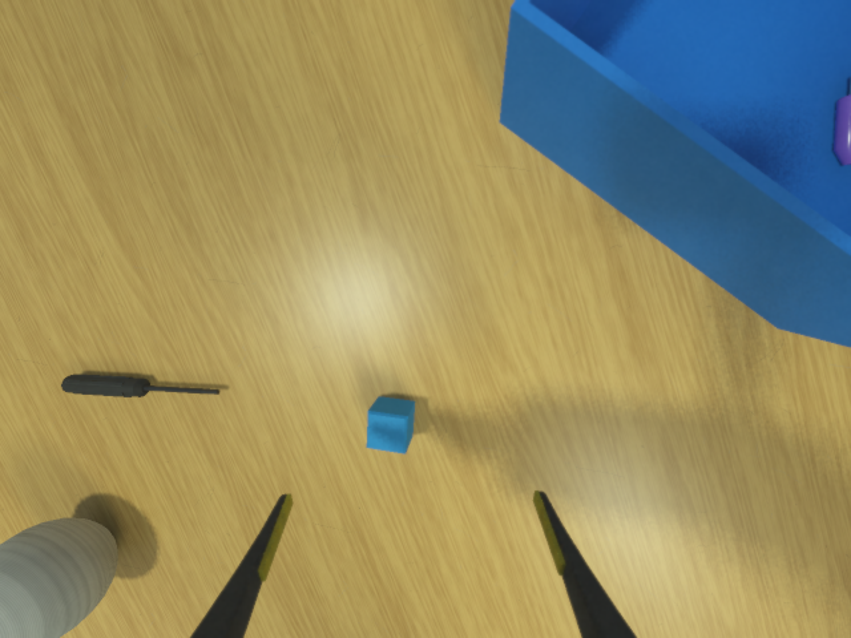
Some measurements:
Query: How long is a straight line from the fingertips to the screwdriver located at (120, 386) (centimetres)? Just the number.
Result: 19
Query: Is the separation between the bin located at (678, 170) and the tool tip below 22 centimeters? Return a boolean.
Result: True
Query: the ball located at (53, 577) relative to the jaws, all three axes please
Report lengths in centimetres.
Result: left 20, down 10, forward 3
